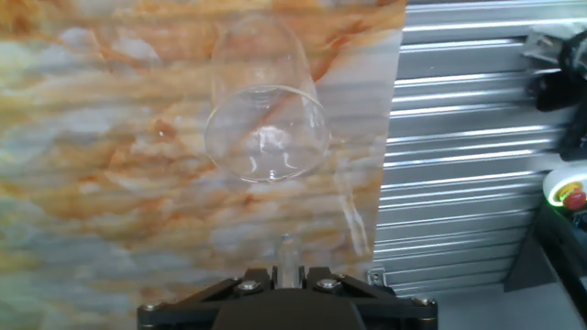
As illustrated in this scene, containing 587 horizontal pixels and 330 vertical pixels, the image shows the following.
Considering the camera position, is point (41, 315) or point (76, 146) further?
point (41, 315)

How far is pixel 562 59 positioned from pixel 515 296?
1.876 feet

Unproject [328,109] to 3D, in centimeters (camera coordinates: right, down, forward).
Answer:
(3.5, -5.5, 44.2)

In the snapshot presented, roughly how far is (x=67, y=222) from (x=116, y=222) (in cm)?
5.6

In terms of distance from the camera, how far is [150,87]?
1.303 ft

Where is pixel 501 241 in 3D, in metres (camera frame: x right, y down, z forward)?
(0.325, 0.128, 0.661)

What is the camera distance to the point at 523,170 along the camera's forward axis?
554 millimetres

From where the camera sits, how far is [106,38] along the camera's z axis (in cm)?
36.0

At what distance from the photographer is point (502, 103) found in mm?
470

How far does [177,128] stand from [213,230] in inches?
6.79

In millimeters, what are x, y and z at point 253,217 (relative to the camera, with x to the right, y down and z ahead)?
(-56, 74, 544)

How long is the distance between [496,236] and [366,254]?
208mm

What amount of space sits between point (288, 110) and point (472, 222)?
0.355 m

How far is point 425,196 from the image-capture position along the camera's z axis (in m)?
0.563

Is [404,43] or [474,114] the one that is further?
[474,114]

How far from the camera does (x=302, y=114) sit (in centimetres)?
44.2

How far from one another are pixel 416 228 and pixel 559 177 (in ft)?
0.641

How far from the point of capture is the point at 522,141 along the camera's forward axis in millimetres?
516

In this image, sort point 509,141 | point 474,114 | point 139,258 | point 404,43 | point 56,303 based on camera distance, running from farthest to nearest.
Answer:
point 56,303 > point 139,258 > point 509,141 > point 474,114 > point 404,43

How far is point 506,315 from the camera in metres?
0.809

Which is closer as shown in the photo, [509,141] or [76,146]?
[76,146]

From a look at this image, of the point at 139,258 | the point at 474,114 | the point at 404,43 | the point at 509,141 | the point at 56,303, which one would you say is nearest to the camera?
the point at 404,43

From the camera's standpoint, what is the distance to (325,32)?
0.382m
